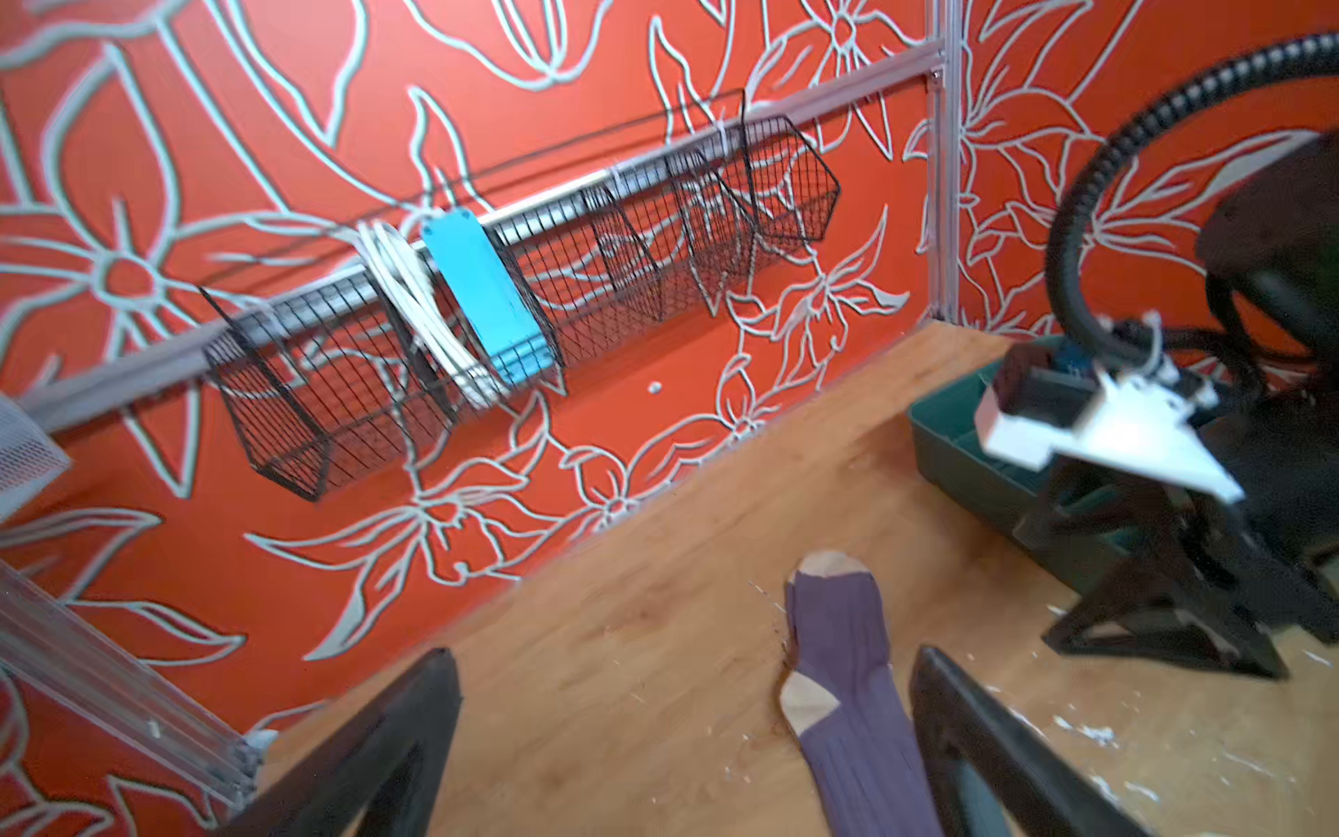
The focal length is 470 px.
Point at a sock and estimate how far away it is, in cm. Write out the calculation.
Position in the image: (844, 713)
Endpoints: (786, 719), (895, 690)
Size in the image = √((895 − 786)² + (719 − 690)²) = 113 px
Actual size ≈ 9.4 cm
Distance = focal length × actual size ÷ size in the image = 470 × 9.4 ÷ 113 = 39.1 cm
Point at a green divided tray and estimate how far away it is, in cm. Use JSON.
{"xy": [992, 486], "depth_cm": 45.4}
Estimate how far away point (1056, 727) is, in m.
0.35
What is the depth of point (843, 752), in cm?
36.7
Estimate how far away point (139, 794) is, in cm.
45.9
